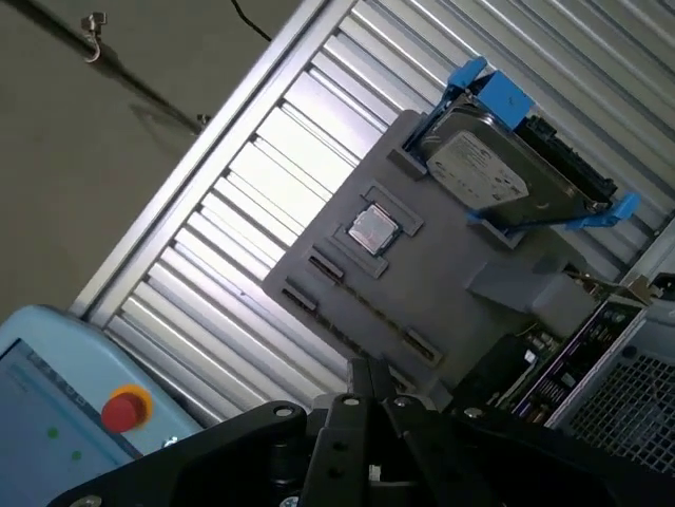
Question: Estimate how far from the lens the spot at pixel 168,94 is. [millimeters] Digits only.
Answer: 1126

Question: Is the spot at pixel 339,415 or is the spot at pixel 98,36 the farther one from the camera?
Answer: spot at pixel 98,36

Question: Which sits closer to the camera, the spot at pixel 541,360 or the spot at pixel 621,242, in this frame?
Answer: spot at pixel 541,360

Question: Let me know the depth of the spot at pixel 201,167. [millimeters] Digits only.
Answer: 374

